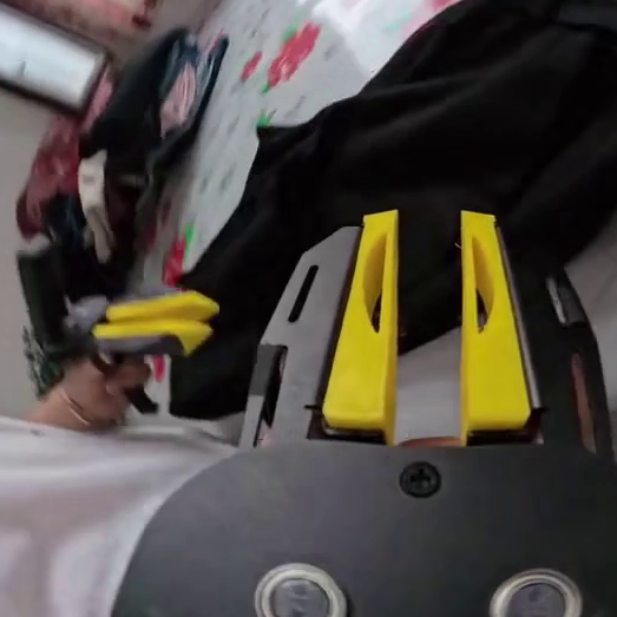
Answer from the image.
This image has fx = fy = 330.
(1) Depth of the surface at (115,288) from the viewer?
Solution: About 1.35 metres.
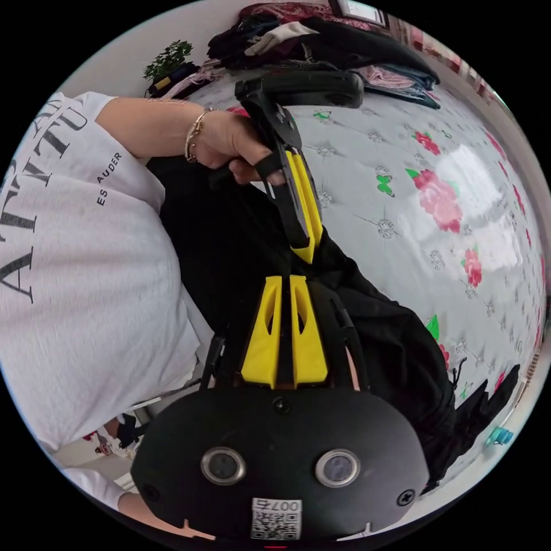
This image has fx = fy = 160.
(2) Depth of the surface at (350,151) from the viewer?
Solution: About 0.25 metres.
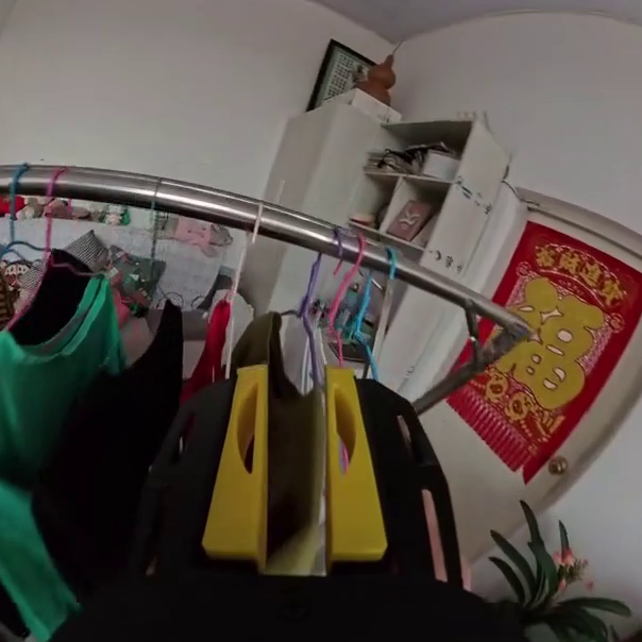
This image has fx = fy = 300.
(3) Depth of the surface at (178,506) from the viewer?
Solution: About 0.06 metres.
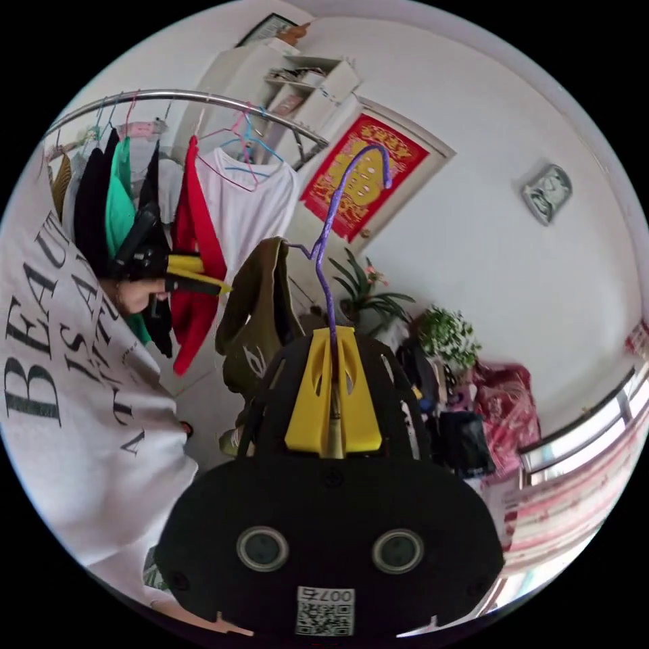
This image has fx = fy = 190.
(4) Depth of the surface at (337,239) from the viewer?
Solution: About 1.40 metres.
